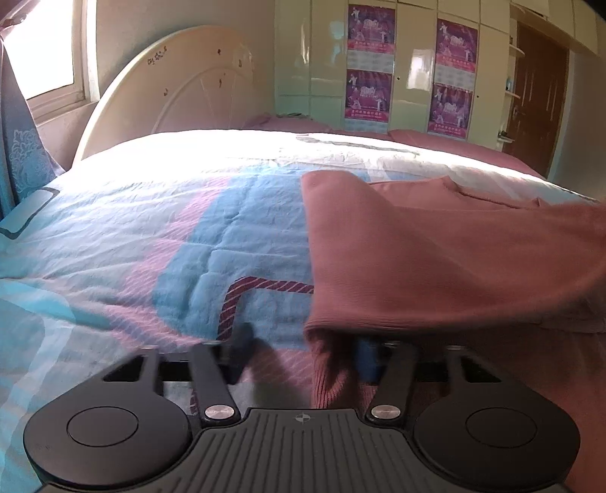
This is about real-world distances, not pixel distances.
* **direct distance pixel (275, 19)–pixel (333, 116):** 100 cm.
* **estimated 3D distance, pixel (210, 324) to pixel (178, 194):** 19 cm.
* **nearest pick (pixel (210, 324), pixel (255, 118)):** Pixel (210, 324).
